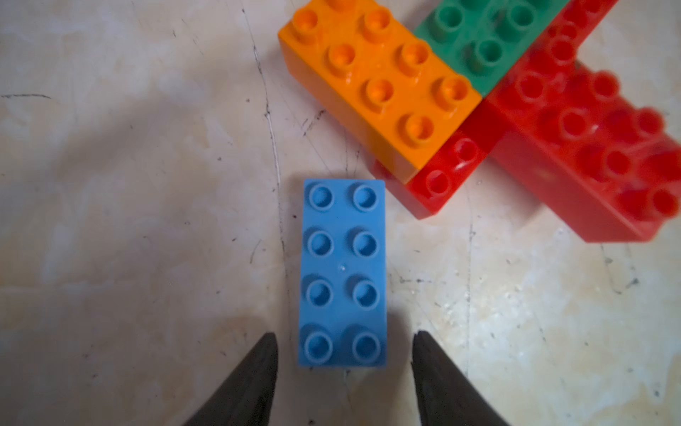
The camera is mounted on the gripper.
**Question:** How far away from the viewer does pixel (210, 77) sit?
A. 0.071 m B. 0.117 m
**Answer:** B.

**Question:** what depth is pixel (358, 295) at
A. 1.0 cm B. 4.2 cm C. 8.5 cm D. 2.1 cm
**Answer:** C.

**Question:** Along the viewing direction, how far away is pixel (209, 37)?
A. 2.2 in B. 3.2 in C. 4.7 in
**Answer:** C.

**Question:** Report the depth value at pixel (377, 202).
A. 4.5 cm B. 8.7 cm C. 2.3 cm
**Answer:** B.

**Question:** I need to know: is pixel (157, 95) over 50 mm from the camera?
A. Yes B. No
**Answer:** A.

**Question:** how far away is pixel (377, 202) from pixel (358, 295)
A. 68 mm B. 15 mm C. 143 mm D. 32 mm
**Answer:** D.

